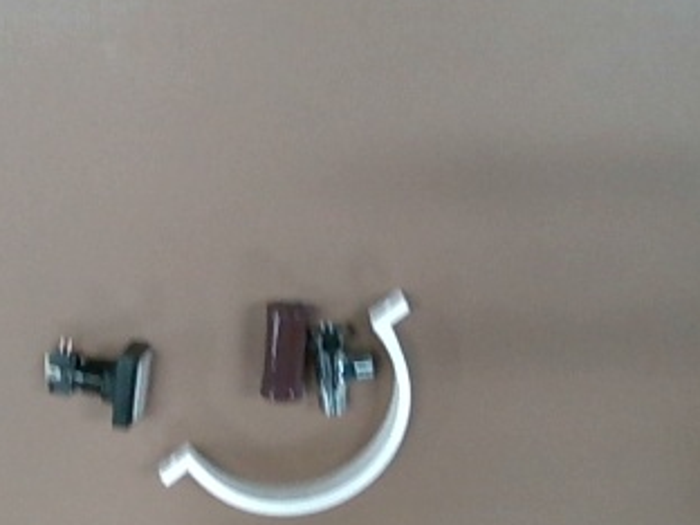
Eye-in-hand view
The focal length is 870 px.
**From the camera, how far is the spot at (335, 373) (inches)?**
approximately 21.8in

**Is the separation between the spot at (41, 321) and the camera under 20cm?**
no

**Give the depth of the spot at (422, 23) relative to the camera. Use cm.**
approximately 53.0cm

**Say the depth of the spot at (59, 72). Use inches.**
approximately 20.0in

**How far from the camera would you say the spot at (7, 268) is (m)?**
approximately 0.529m

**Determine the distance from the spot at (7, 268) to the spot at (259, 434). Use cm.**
approximately 19.5cm

